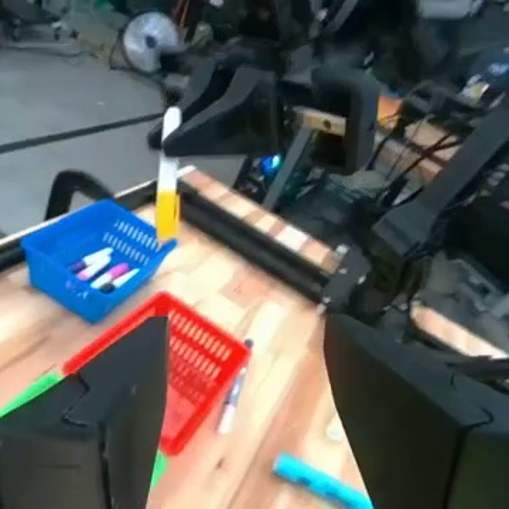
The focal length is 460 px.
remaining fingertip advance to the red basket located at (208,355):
0.315 m.
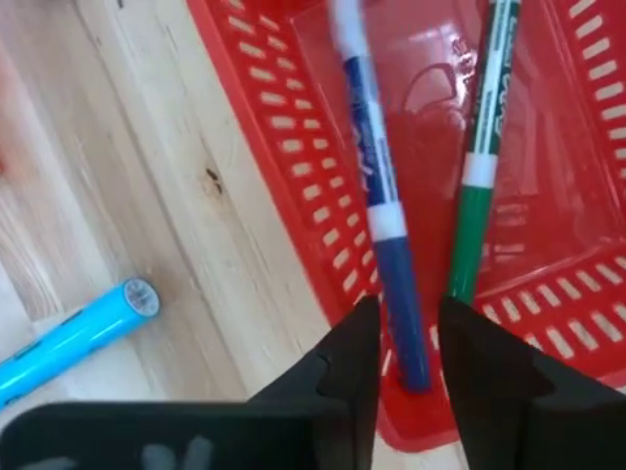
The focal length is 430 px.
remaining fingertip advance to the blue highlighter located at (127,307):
0.044 m.
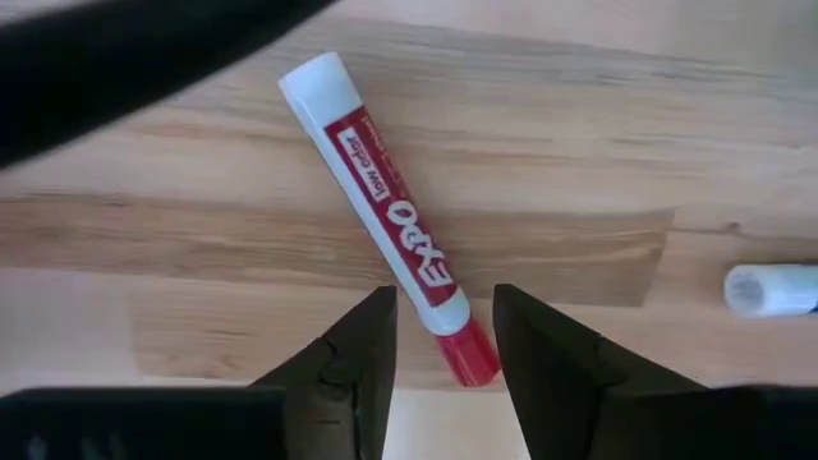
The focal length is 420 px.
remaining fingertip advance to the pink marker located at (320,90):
0.021 m.
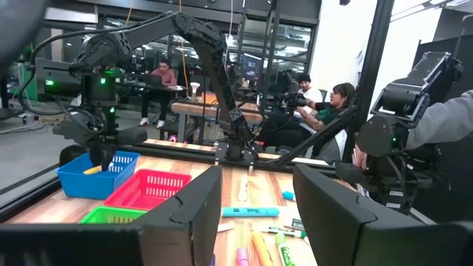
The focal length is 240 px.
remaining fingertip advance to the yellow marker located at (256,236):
0.233 m.
